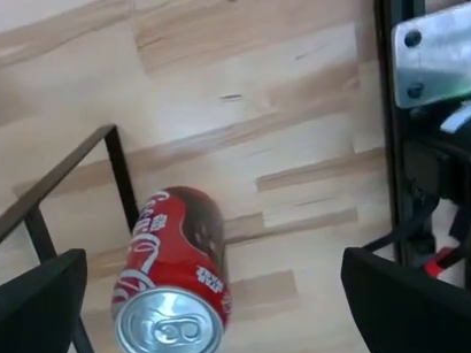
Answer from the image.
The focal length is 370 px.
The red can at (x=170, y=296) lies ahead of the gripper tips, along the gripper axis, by 5.6 centimeters.
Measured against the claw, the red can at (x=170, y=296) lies left.
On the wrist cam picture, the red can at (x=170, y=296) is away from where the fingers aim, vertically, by 4.8 centimeters down.
